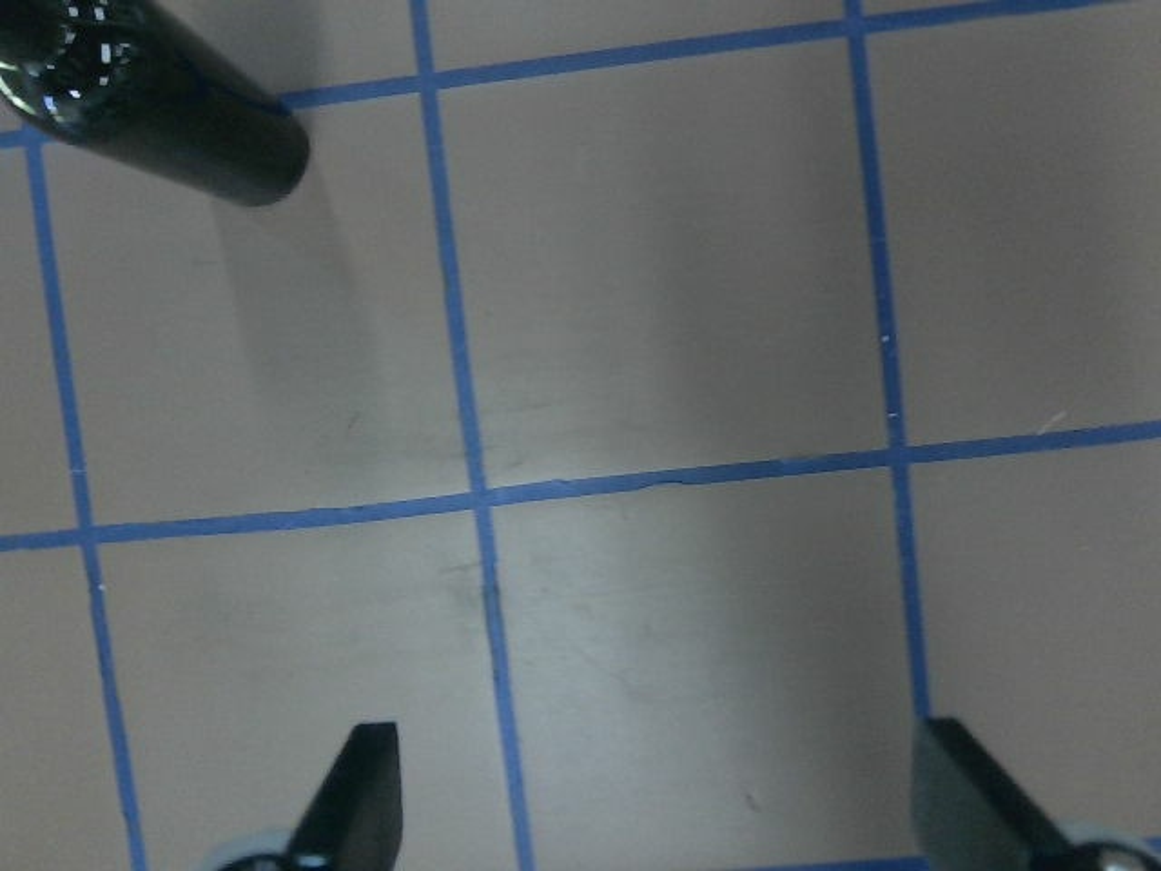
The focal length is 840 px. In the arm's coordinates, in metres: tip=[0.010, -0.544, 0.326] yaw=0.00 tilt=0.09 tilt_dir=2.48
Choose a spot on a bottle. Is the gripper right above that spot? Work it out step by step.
Bottle: pixel (111, 77)
Going straight down, the gripper lands at: (646, 508)
Error right in the image ≈ -0.206 m
Error up in the image ≈ 0.191 m
Image right, in the arm's axes = (cos(yaw), sin(yaw)) = (cos(0.00), sin(0.00)) = (1.000, 0.000)
Image up, in the arm's axes = (-sin(yaw), cos(yaw)) = (0.000, 1.000)
Move = error right · image right + error up · image up = -0.206 · (1.000, 0.000) + 0.191 · (0.000, 1.000) = (-0.206, 0.191) m
Goal = tip + move = (0.010, -0.544) + (-0.206, 0.191) = (-0.196, -0.353) m
Distance to move = √((-0.206)² + 0.191²) = 0.281 m
Lined up (within 0.02 m)? 0.281 ≥ 0.02, so no
